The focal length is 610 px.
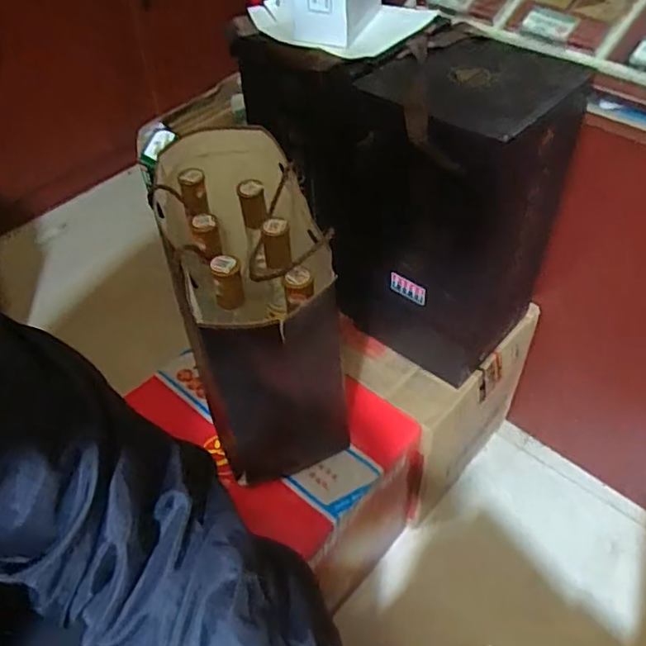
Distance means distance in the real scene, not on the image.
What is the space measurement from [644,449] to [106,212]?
48.12 inches

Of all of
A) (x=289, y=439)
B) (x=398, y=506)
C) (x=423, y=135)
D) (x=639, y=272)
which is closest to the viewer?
(x=423, y=135)

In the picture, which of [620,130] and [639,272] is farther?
[639,272]

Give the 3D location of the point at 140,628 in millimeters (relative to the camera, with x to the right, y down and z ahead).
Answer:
(-96, 160, 319)

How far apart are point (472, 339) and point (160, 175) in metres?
0.389

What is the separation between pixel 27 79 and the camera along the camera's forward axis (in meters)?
1.386

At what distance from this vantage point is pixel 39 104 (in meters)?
1.402

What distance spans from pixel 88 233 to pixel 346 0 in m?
0.992

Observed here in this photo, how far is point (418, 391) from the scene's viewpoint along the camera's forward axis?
2.564 feet

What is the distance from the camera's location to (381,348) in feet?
2.737

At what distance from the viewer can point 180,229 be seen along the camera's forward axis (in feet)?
1.979

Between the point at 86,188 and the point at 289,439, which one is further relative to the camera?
the point at 86,188

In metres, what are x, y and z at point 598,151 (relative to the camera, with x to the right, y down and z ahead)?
(0.309, -0.192, 0.683)

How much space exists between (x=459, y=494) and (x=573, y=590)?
20.7 cm

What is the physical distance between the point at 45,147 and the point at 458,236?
3.848 feet

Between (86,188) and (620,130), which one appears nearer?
(620,130)

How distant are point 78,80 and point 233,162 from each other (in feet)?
3.002

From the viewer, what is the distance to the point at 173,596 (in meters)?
0.320

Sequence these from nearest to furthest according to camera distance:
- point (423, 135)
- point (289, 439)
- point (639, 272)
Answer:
point (423, 135)
point (289, 439)
point (639, 272)

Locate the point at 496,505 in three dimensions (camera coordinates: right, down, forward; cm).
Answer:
(27.7, 29.1, 96.9)

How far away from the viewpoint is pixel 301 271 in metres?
0.543

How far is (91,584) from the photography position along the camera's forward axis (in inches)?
12.49

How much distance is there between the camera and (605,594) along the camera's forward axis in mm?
867
